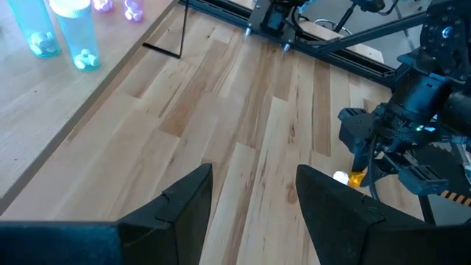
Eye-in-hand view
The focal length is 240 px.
Q: If the wrist turned the camera toward the white cap at (x=76, y=10), would it be turning left or right?
1) right
2) left
A: 2
Q: Suppose a sound pulse were emitted from the camera. Which would it hit sooner, the pink white-capped bottle at (x=135, y=18) or the white cap at (x=76, y=10)?
1) the pink white-capped bottle
2) the white cap
A: 2
